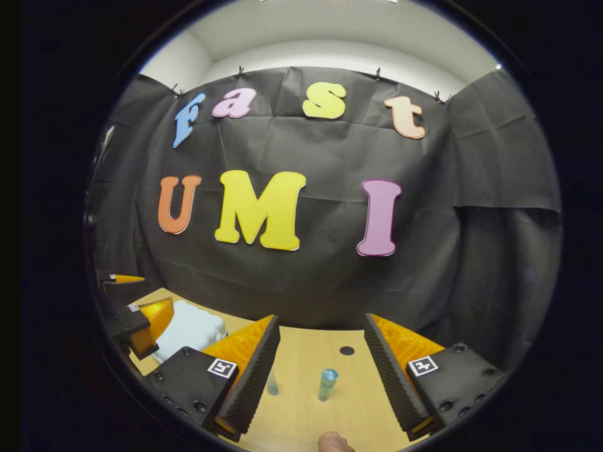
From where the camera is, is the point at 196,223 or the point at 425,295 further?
the point at 196,223

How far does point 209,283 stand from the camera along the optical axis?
800mm

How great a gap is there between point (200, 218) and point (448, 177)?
116.2 centimetres

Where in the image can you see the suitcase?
(189, 326)

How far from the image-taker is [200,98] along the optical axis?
0.839 meters

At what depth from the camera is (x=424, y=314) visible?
68.3 centimetres

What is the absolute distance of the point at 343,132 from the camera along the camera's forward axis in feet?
2.405

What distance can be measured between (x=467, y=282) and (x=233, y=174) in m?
1.148

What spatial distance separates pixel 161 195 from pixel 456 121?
1.638 meters

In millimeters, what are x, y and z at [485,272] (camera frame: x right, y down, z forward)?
(748, 216, 523)

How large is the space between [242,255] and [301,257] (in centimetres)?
24.0

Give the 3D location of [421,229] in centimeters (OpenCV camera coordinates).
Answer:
(48.7, 1.5, 70.2)

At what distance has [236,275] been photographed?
0.766m

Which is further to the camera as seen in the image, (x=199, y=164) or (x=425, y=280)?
(x=199, y=164)

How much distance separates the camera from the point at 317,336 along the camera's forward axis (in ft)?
2.218

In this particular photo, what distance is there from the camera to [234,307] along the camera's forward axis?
0.779 m

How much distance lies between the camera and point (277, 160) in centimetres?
75.1

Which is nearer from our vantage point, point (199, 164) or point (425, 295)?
point (425, 295)

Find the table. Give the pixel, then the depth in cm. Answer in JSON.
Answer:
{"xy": [309, 351], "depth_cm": 57.5}
